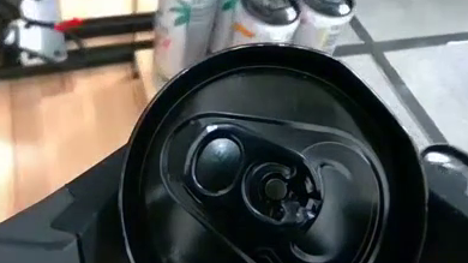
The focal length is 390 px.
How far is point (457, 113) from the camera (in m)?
1.79
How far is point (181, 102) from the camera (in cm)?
7.7
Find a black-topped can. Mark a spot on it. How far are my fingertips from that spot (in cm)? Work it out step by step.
Where the fingertips would meet: at (262, 156), depth ≈ 10.9 cm
Black-topped can: at (268, 10), depth ≈ 34.1 cm
Forward = object depth - fingertip depth = 34.1 - 10.9 = 23.2 cm
Right of the fingertips ≈ 2.8 cm
Down from the fingertips ≈ -8.8 cm
Straight-line distance = sqrt(forward^2 + right^2 + down^2) = sqrt(23.2^2 + 2.8^2 + (-8.8)^2) = 25.0 cm
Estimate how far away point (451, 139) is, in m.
1.68
